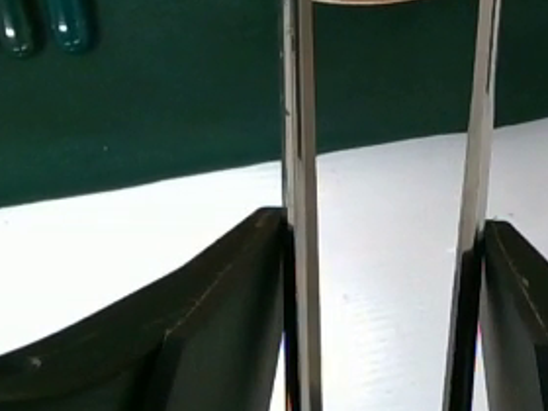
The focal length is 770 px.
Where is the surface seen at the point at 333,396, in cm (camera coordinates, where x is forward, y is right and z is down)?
(38.4, 3.0, 9.3)

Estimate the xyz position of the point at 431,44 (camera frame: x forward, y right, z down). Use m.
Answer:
(0.326, 0.068, -0.070)

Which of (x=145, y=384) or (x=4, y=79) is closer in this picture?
(x=145, y=384)

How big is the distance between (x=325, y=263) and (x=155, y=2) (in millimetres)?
139

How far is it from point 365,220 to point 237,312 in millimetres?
251

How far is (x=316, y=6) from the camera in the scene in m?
0.325

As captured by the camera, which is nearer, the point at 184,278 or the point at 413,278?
the point at 184,278

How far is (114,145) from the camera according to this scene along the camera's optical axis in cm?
34.5

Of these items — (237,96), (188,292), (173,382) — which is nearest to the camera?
(173,382)

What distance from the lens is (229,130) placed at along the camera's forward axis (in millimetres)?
341

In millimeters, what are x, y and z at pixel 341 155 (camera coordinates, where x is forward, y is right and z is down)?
(350, 31, -23)

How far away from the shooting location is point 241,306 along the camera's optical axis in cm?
11.4

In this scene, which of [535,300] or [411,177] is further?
[411,177]

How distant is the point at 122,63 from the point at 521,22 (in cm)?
17.2

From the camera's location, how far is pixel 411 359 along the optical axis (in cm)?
37.7

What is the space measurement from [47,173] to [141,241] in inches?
1.98

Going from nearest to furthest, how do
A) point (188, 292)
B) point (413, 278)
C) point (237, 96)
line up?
1. point (188, 292)
2. point (237, 96)
3. point (413, 278)

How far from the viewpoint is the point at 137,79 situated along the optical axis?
0.337m

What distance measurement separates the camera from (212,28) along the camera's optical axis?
33.0 cm

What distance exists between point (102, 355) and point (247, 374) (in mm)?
39

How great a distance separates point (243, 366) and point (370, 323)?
265 millimetres

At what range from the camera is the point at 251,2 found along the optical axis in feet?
1.069

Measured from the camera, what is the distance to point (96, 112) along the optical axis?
34.2 centimetres
